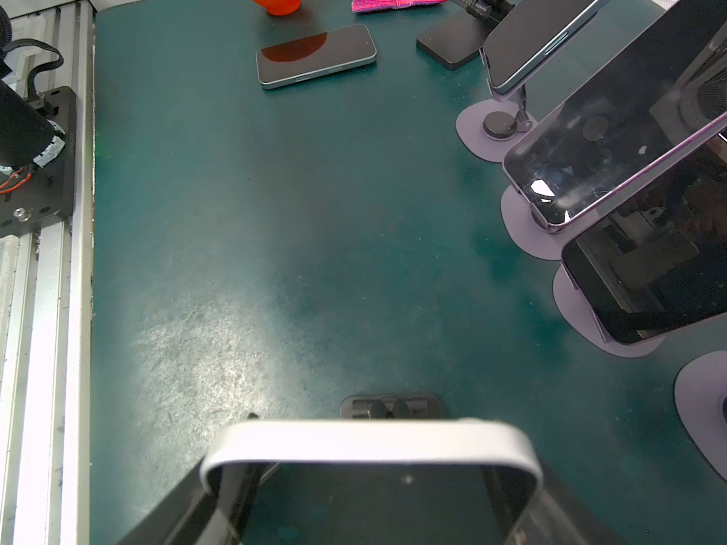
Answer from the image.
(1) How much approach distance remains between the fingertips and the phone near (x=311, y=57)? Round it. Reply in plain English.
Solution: Along the gripper's pointing direction, the phone near (x=311, y=57) lies ahead of the fingertips by 0.39 metres.
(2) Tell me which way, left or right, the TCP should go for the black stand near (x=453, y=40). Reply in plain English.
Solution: Measured against the claw, the black stand near (x=453, y=40) lies right.
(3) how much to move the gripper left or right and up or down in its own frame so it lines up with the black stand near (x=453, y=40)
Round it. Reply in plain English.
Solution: To line the gripper up with the black stand near (x=453, y=40) in its own frame, it should move 0.11 metres to the right and 0.15 metres up.
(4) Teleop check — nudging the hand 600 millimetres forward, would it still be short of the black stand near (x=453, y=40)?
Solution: nope
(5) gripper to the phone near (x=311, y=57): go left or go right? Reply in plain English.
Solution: Aligning the TCP with the phone near (x=311, y=57) requires a shift to the left.
